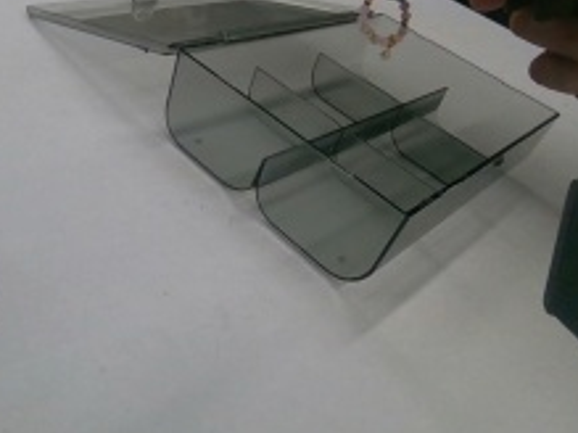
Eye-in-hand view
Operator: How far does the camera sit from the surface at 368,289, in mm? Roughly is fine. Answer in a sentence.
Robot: The camera is 241 millimeters from the surface at 368,289.
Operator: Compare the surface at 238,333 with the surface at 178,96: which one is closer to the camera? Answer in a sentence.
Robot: It's the surface at 238,333.
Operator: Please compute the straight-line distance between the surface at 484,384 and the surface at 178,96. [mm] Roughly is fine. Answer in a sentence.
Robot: My estimate is 170 millimeters.
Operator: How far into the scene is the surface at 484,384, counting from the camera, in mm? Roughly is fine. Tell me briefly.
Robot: Close to 225 millimeters.
